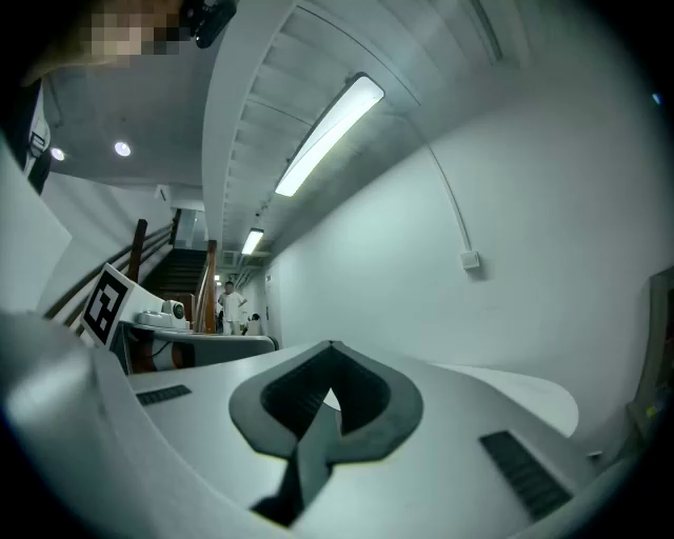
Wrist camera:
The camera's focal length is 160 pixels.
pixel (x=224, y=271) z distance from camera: 4.24 m
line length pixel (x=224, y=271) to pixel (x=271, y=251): 1.94 m
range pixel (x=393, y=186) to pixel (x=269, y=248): 3.34 m
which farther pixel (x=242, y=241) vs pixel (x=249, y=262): pixel (x=249, y=262)
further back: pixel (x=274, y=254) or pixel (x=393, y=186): pixel (x=274, y=254)
